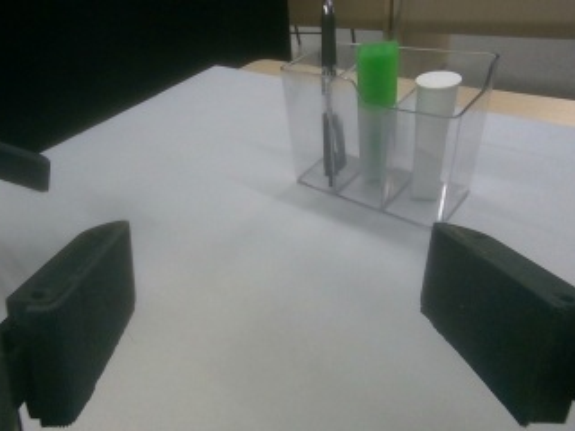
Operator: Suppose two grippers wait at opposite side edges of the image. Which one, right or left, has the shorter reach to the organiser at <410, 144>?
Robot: Right.
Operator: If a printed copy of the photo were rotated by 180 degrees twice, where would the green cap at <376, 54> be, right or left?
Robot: Right.
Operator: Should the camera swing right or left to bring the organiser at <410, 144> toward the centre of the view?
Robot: Right.
